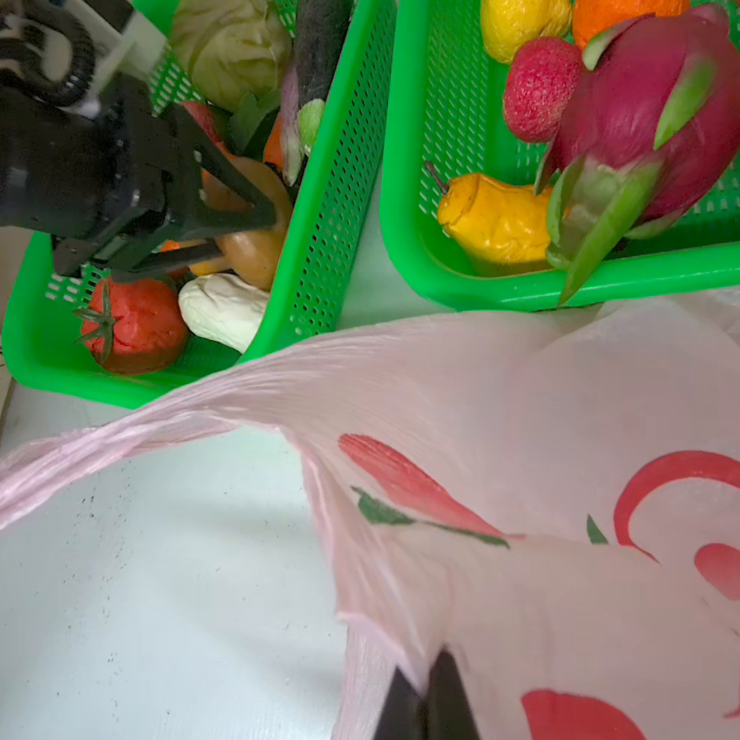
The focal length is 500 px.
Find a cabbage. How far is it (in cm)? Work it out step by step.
Location: (230, 41)
Edge pixels: (185, 72), (273, 4)
Apparent size = sqrt((273 - 185)^2 + (72 - 4)^2) = 111 px
Actual size: about 8.7 cm
Depth = focal length * actual size / apparent size = 500 * 8.7 / 111 = 39.2 cm
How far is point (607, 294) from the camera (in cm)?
20.2
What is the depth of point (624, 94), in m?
0.22
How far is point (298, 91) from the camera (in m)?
0.36
